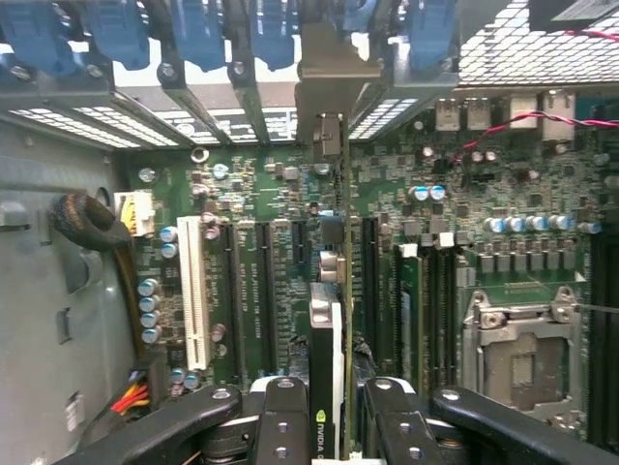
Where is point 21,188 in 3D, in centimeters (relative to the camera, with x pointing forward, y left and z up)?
(13.9, 10.6, 1.8)

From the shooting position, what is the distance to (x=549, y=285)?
23.4cm

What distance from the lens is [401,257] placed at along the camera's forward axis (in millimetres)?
216

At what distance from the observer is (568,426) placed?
0.24 metres

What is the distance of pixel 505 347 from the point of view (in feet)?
0.76

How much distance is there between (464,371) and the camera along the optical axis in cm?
23.3

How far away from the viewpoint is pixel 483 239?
0.23m

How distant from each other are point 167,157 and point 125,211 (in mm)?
42

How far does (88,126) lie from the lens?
0.487 feet

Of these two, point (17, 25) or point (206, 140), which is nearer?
point (17, 25)

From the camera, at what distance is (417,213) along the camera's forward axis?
22.6 centimetres

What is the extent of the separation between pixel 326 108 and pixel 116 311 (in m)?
0.16

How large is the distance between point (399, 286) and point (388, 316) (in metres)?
0.02

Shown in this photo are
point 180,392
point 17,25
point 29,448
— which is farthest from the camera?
point 180,392

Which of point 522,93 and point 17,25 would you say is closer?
point 17,25

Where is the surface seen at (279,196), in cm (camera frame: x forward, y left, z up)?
(22.1, 1.7, 2.4)

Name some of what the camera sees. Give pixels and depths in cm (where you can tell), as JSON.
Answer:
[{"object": "gpu", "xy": [327, 339]}, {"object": "motherboard", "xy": [464, 193], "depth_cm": 22.7}]

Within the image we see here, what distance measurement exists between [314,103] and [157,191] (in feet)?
0.41
